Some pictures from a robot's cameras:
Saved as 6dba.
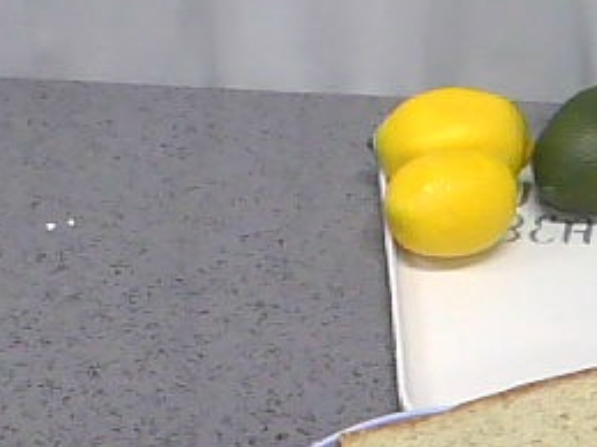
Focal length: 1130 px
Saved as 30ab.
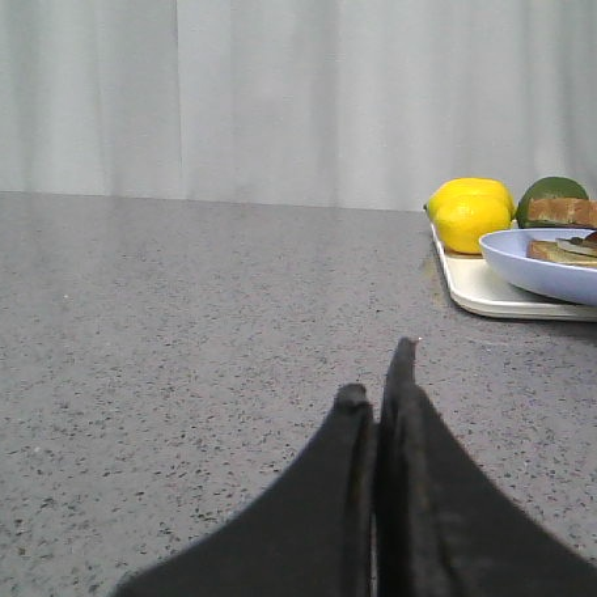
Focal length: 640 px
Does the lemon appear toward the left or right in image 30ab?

right

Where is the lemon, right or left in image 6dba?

right

